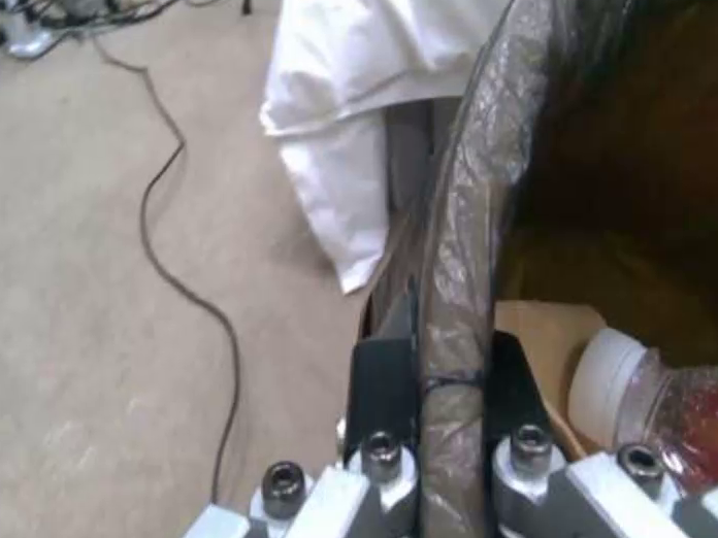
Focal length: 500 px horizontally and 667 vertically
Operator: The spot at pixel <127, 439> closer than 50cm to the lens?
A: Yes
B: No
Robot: B
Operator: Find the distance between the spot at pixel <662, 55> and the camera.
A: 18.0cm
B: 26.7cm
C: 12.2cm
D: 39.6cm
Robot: A
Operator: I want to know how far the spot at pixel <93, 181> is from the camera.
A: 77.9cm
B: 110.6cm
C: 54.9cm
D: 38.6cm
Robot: B
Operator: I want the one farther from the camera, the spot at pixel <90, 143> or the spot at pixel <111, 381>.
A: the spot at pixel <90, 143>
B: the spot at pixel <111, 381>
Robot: A
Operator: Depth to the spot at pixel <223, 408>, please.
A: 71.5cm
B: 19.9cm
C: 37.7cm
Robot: A
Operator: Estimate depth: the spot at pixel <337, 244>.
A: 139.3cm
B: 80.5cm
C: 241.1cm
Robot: B
